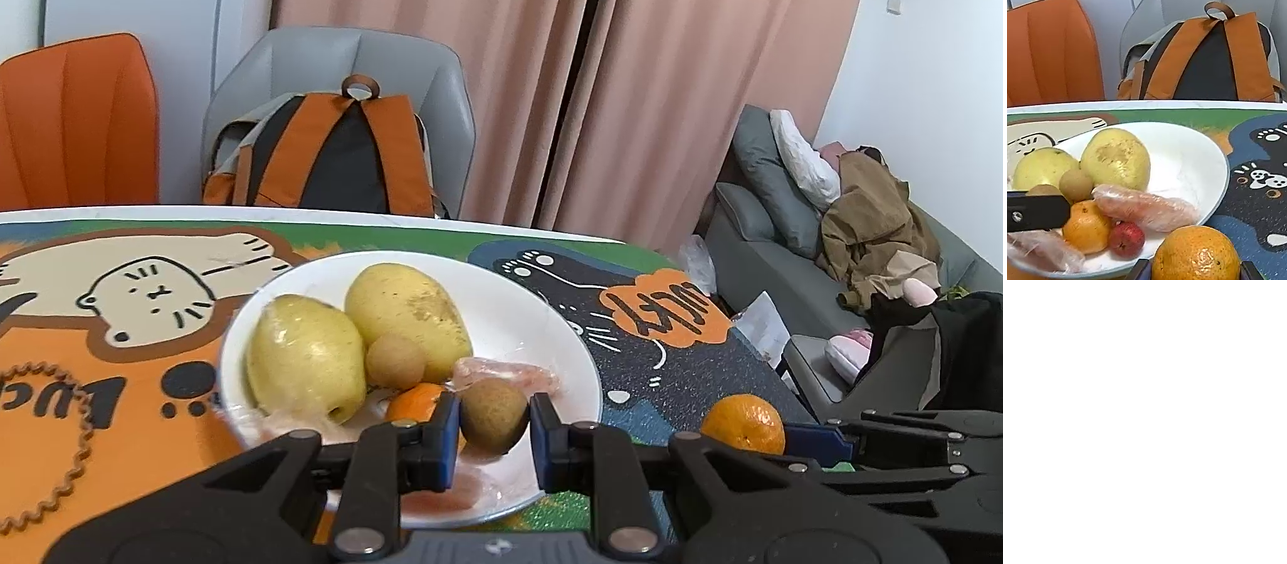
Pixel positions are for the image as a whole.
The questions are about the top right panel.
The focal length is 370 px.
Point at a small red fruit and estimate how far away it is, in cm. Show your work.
Location: (1126, 239)
Edge pixels: (1109, 236), (1143, 245)
Apparent span = √((1143 − 1109)² + (245 − 236)²) = 35 px
Real span ≈ 2.6 cm
Depth = focal length × real span / apparent span = 370 × 2.6 / 35 = 27.5 cm
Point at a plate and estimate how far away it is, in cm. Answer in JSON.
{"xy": [1217, 160], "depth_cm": 30.5}
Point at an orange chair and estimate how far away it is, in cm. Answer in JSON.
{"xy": [1034, 57], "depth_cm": 106.2}
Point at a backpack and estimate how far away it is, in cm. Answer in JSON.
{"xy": [1212, 61], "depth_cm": 71.2}
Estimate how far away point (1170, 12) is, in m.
0.833
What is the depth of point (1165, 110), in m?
0.494
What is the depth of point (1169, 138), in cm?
35.8
